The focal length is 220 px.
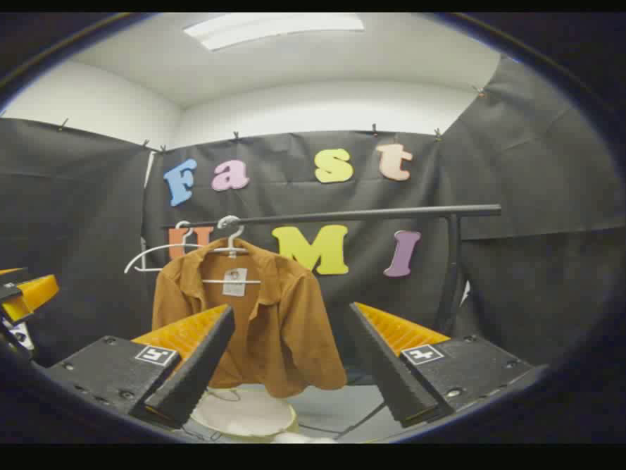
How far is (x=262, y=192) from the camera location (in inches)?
40.91

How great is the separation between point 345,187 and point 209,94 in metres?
1.448

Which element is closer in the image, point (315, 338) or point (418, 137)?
point (315, 338)

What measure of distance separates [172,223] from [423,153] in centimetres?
149.8

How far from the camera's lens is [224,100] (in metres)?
1.239

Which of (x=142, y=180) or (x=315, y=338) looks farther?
(x=142, y=180)

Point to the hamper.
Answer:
(245,413)

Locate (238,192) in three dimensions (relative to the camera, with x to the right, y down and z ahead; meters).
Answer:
(-0.380, -0.253, 1.041)

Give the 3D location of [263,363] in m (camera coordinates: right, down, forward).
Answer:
(-0.131, 0.423, 0.495)

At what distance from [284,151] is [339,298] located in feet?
2.910

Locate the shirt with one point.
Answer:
[252,313]

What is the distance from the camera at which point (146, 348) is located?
5.7 centimetres

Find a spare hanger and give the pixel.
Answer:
(153, 255)

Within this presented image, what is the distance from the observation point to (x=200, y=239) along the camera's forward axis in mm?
1060

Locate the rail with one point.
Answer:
(343, 216)

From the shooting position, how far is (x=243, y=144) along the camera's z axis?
40.51 inches

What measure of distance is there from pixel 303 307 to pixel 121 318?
3.727 feet

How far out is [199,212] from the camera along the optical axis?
3.425 ft

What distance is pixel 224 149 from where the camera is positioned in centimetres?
103.3

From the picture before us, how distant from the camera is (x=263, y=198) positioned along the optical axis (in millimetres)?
1043

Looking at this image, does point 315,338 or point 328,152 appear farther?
point 328,152
